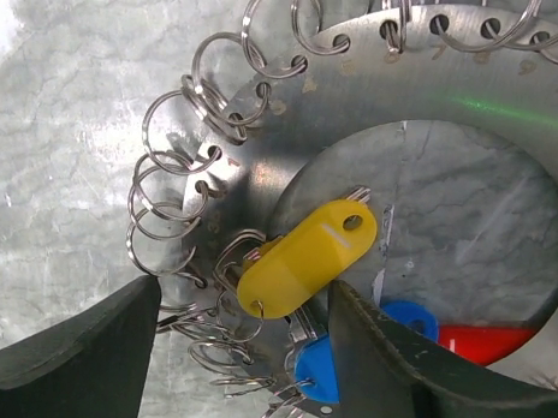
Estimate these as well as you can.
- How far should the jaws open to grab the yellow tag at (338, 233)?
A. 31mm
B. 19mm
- B.
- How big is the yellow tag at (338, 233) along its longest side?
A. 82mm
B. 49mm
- B.
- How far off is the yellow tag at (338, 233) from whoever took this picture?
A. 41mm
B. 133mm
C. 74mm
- B.
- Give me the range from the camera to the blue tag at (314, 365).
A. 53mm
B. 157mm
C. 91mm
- B.
